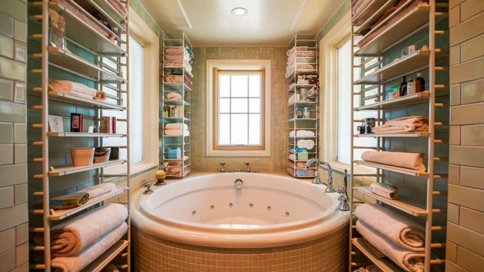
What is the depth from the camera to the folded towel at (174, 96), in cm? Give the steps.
Edges: (166, 96), (181, 96)
Physical size across the line of sight ≈ 16.9 cm
Size in the image = 181 − 166 = 15 px
Focal length ≈ 190 px
Distance = focal length × physical size ÷ size in the image = 190 × 16.9 ÷ 15 = 214.1 cm
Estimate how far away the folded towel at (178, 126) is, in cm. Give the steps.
Edges: (165, 126), (187, 125)
Physical size across the line of sight ≈ 25.9 cm
Size in the image = √((187 − 165)² + (126 − 125)²) = 22 px
Distance = focal length × physical size ÷ size in the image = 190 × 25.9 ÷ 22 = 223.7 cm
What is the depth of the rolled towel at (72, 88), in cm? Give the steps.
Edges: (48, 83), (96, 93)
Physical size across the line of sight ≈ 22.5 cm
Size in the image = √((96 − 48)² + (93 − 83)²) = 49 px
Distance = focal length × physical size ÷ size in the image = 190 × 22.5 ÷ 49 = 87.2 cm
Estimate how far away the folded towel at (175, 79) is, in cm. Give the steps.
Edges: (164, 78), (183, 78)
Physical size across the line of sight ≈ 22.6 cm
Size in the image = 183 − 164 = 19 px
Distance = focal length × physical size ÷ size in the image = 190 × 22.6 ÷ 19 = 226.0 cm
